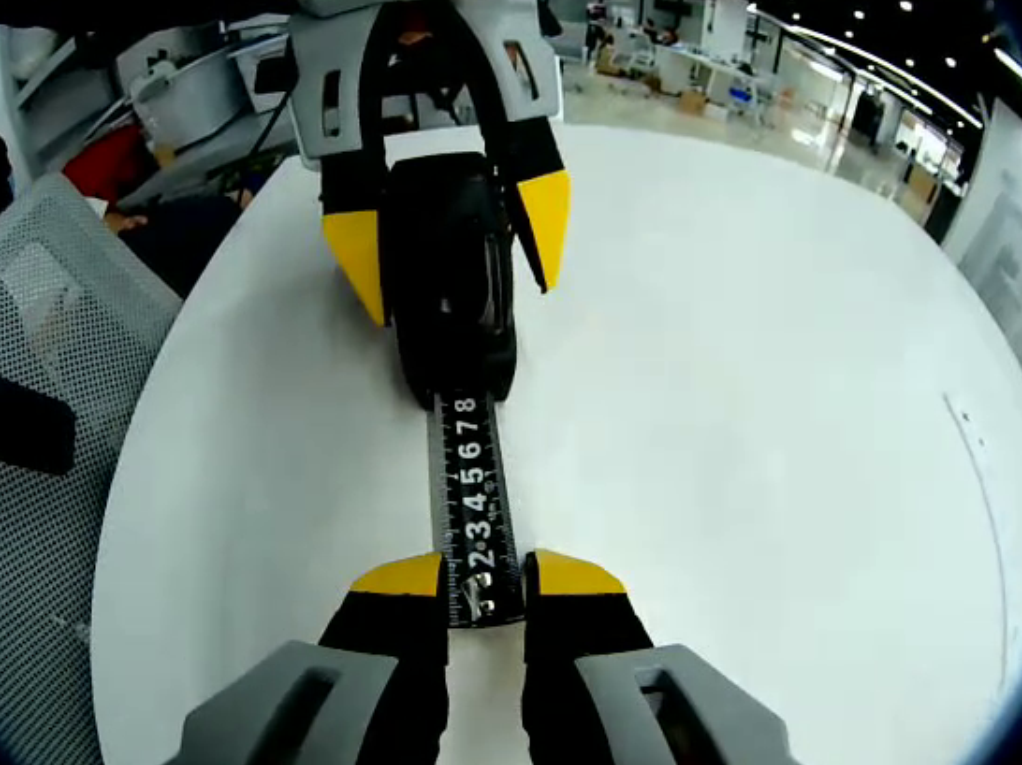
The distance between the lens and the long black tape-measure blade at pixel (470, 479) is 13.3 cm.
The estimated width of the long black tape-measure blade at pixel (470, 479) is 2.3 cm.
